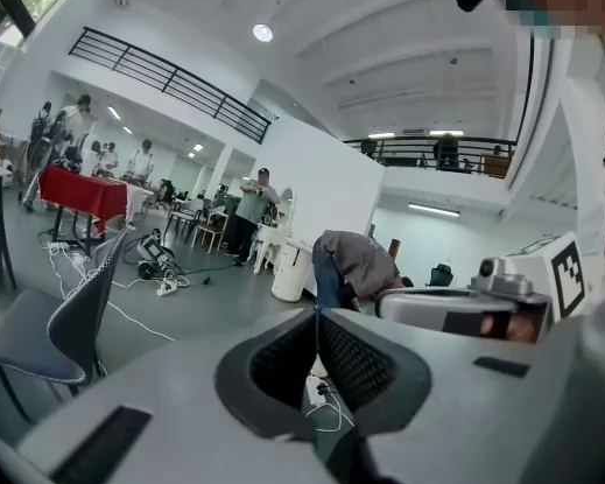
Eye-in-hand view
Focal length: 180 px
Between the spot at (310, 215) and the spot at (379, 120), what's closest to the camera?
the spot at (310, 215)
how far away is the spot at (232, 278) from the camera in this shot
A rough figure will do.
8 feet
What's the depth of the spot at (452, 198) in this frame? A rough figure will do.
9 feet
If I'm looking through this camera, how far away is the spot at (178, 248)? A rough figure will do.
8 feet
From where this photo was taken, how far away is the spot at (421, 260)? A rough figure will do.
12 feet
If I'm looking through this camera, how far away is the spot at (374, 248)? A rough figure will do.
4 feet
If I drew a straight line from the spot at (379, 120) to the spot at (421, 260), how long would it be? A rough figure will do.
19 feet
